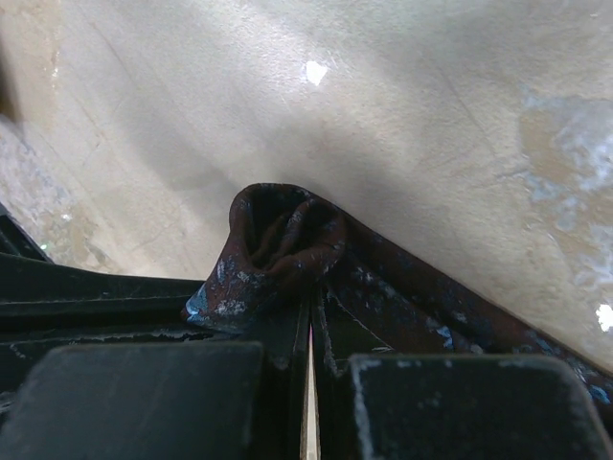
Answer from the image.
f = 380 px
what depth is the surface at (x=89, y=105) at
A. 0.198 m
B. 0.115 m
A. 0.198 m
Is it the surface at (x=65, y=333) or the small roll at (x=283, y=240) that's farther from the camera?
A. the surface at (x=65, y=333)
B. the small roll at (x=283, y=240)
B. the small roll at (x=283, y=240)
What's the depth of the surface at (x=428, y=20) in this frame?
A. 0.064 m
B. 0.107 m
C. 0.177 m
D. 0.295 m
B. 0.107 m
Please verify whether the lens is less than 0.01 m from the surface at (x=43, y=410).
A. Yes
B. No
B. No
